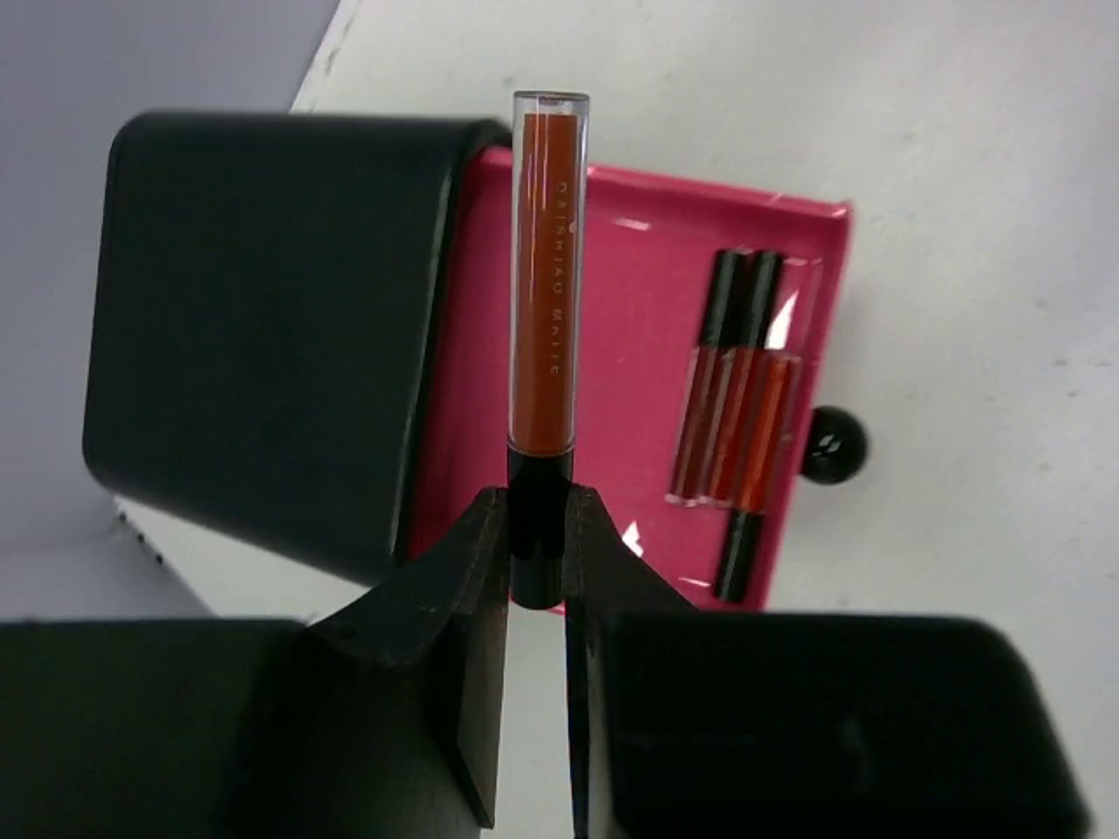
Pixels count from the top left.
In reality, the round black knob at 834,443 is 0.9 in wide.
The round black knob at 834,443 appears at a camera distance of 9.8 in.
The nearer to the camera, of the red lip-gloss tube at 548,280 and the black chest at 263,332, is the red lip-gloss tube.
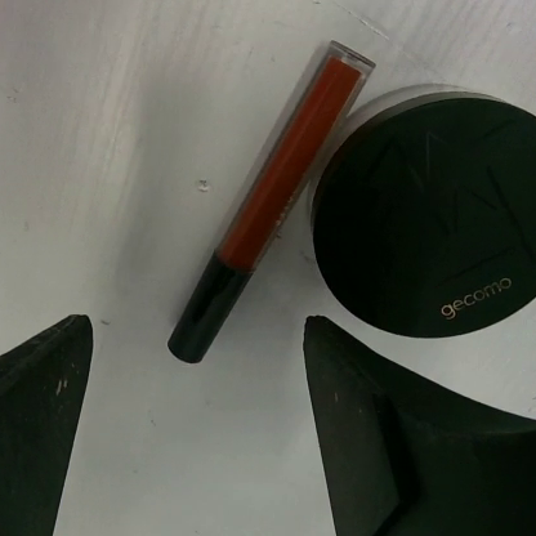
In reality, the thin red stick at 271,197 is 0.5 in wide.
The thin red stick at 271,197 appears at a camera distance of 5.5 in.
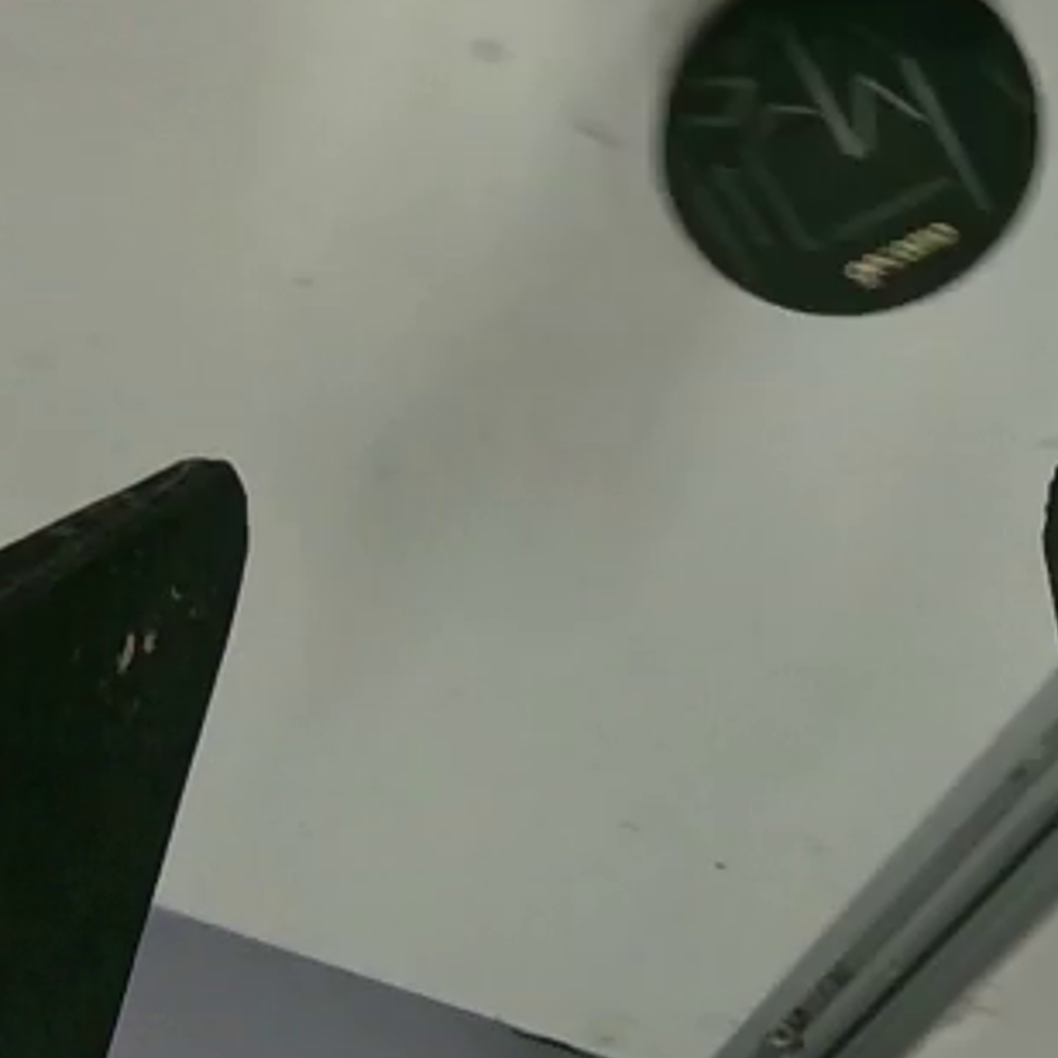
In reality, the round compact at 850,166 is 2.4 in wide.
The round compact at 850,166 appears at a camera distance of 8.6 in.
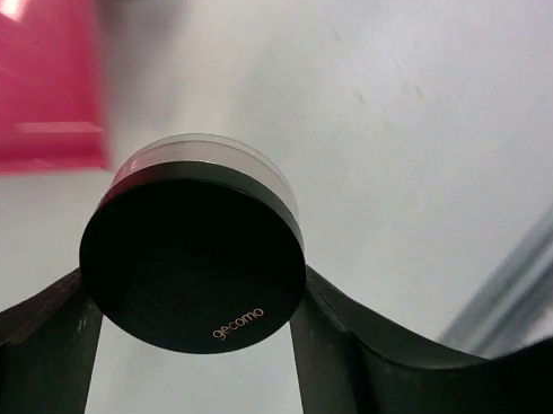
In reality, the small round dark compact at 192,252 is 2.3 in wide.
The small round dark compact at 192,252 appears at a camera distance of 4.5 in.
